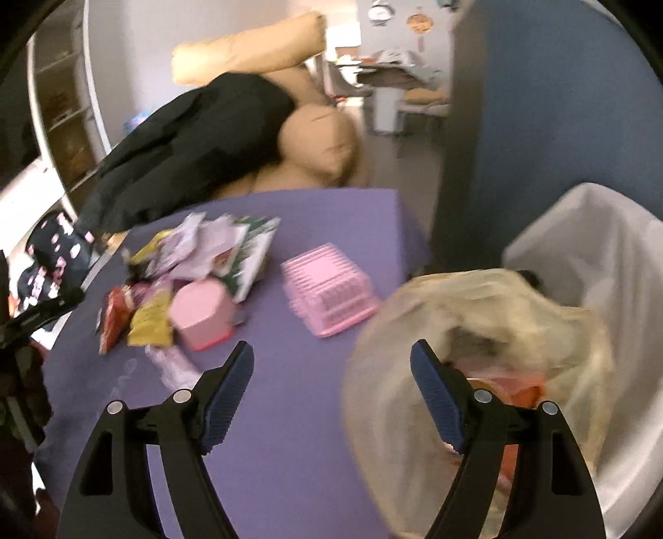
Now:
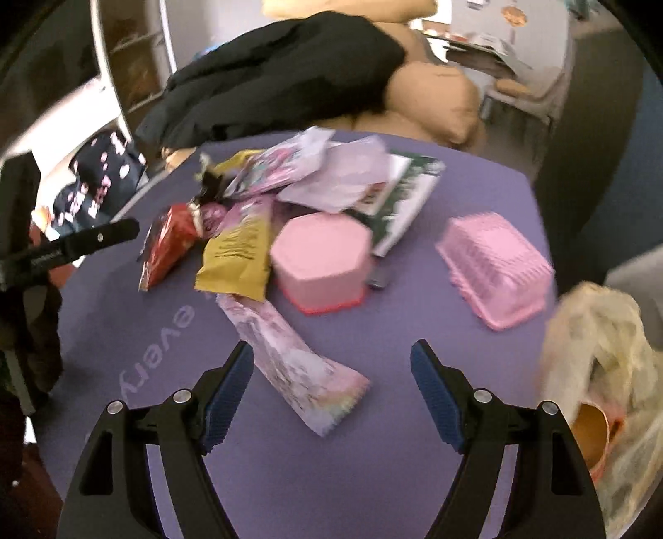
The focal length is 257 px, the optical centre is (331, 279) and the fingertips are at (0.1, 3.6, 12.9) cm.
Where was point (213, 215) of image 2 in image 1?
[139, 293]
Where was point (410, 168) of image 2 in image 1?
[248, 234]
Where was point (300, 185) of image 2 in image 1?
[186, 262]
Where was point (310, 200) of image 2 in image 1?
[191, 273]
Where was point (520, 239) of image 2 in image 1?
[338, 261]
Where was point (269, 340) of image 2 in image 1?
[172, 368]
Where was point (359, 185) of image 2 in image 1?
[217, 255]
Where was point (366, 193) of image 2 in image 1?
[220, 260]
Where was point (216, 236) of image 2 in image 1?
[141, 307]
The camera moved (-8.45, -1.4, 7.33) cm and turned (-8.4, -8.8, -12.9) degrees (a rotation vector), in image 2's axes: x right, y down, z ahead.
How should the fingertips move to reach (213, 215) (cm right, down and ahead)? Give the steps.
Match in image 1: (139, 293)
Lens distortion: too large to triangulate
Depth by eye: about 20.7 cm
Right of the camera: about -10.6 cm
Down from the camera: about -5.7 cm
From the fingertips = (right, down, depth) - fingertips = (-10.6, -5.7, 20.7) - (0.1, 3.6, 12.9) = (-10.7, -9.3, 7.8) cm
Would the fingertips close on that exact spot? no
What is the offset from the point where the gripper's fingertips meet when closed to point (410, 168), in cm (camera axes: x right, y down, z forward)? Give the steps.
Match in image 1: (248, 234)
Lens distortion: too large to triangulate
Depth by eye: about 16.4 cm
Right of the camera: about 5.6 cm
Down from the camera: about -7.8 cm
From the fingertips = (right, down, depth) - fingertips = (5.6, -7.8, 16.4) - (0.1, 3.6, 12.9) = (5.5, -11.4, 3.5) cm
Would the fingertips close on that exact spot? no
